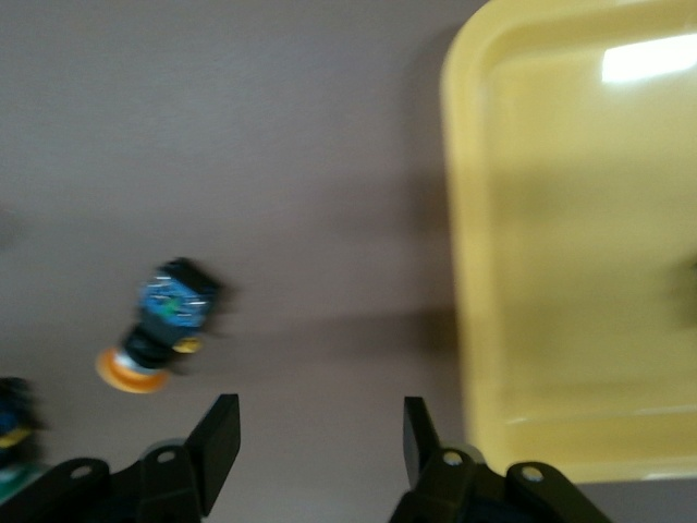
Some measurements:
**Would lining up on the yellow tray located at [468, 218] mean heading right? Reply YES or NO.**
YES

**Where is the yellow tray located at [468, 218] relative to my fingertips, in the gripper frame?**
6.9 cm right, 7.6 cm up and 5.3 cm forward

